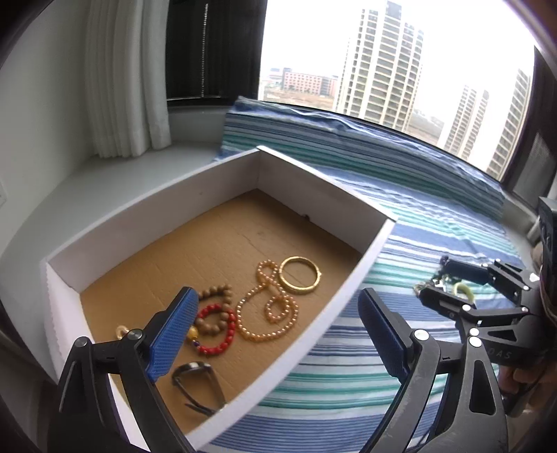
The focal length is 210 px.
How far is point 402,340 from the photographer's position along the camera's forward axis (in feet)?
0.217

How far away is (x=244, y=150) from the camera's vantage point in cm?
62.3

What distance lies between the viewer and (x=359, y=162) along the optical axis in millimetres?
610

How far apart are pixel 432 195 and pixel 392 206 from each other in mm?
254

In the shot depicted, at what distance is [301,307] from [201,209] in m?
0.262

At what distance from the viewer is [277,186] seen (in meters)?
0.448

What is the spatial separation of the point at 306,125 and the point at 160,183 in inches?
17.44

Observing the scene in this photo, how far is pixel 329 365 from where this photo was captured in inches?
9.26

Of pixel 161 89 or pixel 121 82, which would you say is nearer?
pixel 121 82

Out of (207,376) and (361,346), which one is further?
(361,346)

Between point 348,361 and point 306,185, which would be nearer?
point 348,361

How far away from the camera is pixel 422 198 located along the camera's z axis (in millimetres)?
570

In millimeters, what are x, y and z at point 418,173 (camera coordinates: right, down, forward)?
(474, -193, 593)

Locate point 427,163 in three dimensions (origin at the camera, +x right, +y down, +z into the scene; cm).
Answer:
(50.7, -22.4, 57.1)

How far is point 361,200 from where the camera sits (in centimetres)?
33.1

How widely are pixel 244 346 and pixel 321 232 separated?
0.833ft

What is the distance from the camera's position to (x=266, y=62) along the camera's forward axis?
1.956ft
